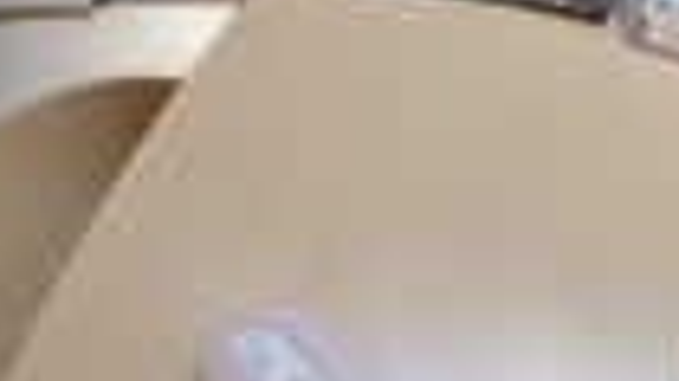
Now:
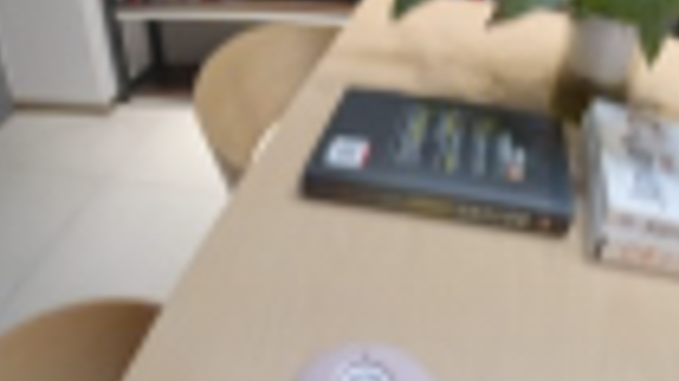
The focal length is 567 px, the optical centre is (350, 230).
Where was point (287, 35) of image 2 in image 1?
out of view
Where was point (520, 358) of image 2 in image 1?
[585, 108]
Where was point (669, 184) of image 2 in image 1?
out of view
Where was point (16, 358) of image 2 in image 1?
[16, 148]
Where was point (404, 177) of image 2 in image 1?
out of view
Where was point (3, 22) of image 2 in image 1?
out of view
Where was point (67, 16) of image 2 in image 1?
out of view
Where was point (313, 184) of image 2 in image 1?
out of view
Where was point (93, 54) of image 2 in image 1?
out of view
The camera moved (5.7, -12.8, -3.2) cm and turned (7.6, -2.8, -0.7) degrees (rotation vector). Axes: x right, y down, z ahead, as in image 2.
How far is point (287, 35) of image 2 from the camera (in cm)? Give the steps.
Match in image 1: out of view, so can't triangulate
Depth ≈ 91.7 cm
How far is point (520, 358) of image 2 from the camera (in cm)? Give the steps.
Match in image 1: (585, 108)
Lens distortion: too large to triangulate
Depth ≈ 39.5 cm
